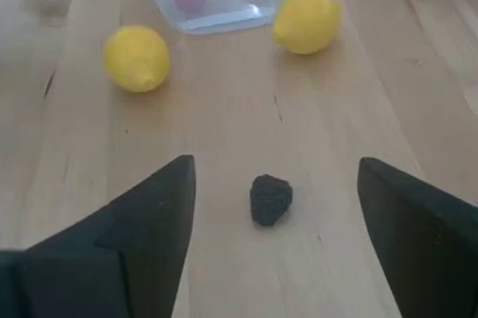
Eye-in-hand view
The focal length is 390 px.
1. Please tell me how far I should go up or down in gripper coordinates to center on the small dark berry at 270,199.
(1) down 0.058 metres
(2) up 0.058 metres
1
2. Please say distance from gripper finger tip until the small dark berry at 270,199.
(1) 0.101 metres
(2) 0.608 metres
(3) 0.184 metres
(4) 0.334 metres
1
